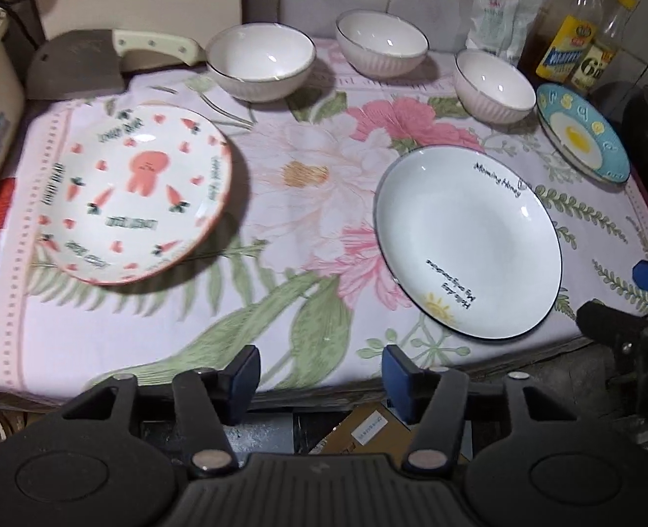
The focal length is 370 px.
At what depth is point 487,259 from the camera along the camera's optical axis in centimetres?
32.9

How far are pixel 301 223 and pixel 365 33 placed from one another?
299mm

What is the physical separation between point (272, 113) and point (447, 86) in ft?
0.820

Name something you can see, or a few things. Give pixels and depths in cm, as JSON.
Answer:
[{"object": "cleaver", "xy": [77, 67], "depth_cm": 33.7}, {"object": "cardboard box", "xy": [363, 432], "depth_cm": 98.0}, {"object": "white plate", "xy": [466, 239], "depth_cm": 33.5}, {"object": "blue egg plate", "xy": [582, 133], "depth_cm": 46.0}, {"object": "pink carrot-print plate", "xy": [131, 190], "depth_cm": 32.0}]

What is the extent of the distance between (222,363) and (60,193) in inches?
9.33

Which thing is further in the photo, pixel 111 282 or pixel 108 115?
pixel 108 115

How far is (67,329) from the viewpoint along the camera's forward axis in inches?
10.44

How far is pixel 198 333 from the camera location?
0.283 meters

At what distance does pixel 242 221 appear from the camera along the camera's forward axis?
0.326 m

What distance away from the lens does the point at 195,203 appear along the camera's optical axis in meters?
0.319

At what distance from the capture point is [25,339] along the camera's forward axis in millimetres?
252

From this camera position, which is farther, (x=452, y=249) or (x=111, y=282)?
(x=452, y=249)

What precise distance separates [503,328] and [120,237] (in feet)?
1.163

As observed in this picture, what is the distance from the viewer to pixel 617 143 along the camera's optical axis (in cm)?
44.3

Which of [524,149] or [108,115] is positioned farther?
[524,149]

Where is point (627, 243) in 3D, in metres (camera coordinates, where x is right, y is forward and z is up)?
(0.432, 0.390, 0.030)

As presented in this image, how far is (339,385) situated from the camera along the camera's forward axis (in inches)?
11.26

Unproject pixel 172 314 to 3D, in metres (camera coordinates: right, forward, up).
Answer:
(-0.126, 0.286, -0.042)
